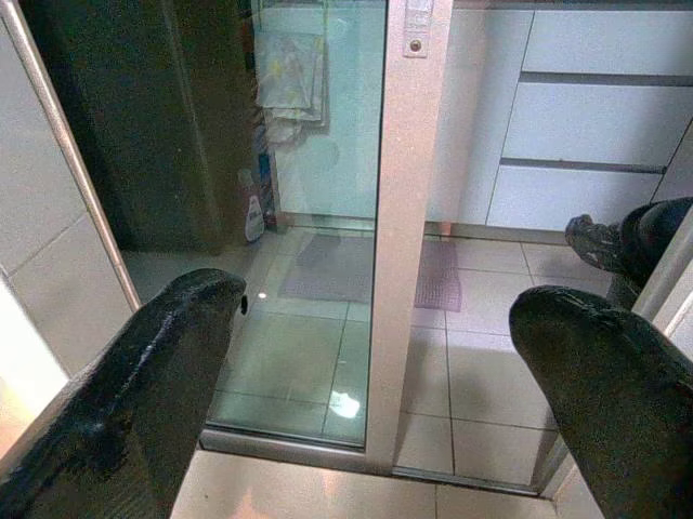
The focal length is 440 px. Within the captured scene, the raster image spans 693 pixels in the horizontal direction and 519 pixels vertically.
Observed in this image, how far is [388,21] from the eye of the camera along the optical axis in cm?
38.6

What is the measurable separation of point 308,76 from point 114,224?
1.059 feet

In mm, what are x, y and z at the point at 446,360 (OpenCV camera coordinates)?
(240, 259, 1071)

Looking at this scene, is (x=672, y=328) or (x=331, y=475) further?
(x=331, y=475)

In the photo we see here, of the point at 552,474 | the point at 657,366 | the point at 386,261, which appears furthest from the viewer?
the point at 552,474

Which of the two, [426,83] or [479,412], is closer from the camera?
[426,83]

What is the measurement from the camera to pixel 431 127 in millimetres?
437

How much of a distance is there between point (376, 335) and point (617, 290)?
498 millimetres

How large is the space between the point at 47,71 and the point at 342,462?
78.0 centimetres

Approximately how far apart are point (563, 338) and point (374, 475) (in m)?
0.871

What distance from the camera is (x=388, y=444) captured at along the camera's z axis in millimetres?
811

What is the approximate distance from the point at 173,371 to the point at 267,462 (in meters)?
0.905

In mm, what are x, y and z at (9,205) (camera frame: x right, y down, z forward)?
(-325, -46, 419)

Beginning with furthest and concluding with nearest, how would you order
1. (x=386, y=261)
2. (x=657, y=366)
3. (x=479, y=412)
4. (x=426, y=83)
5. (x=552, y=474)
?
1. (x=479, y=412)
2. (x=552, y=474)
3. (x=386, y=261)
4. (x=426, y=83)
5. (x=657, y=366)

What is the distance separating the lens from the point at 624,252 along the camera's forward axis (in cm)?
78.3

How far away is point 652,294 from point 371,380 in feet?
1.353

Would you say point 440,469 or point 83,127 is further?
point 440,469

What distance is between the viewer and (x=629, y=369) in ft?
0.228

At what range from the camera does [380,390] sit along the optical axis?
2.400ft

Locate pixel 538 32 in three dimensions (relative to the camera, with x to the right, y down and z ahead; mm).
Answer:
(454, -528, 1042)

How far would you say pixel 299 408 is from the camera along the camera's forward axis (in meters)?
0.845

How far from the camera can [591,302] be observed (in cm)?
8.3

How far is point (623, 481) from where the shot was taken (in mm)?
72
